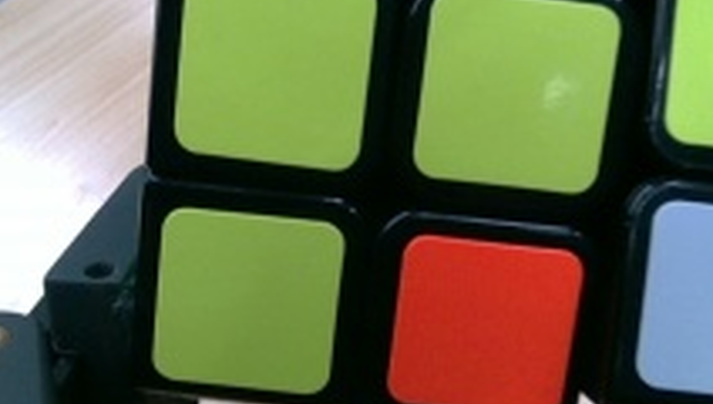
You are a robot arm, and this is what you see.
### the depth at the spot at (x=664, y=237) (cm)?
approximately 6.6 centimetres

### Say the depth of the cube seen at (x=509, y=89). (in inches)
approximately 2.6 inches

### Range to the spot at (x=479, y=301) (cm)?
approximately 6.9 centimetres

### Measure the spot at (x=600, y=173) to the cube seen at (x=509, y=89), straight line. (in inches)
approximately 0.5 inches

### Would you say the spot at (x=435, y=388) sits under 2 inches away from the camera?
no

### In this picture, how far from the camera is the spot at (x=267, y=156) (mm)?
approximately 68 millimetres

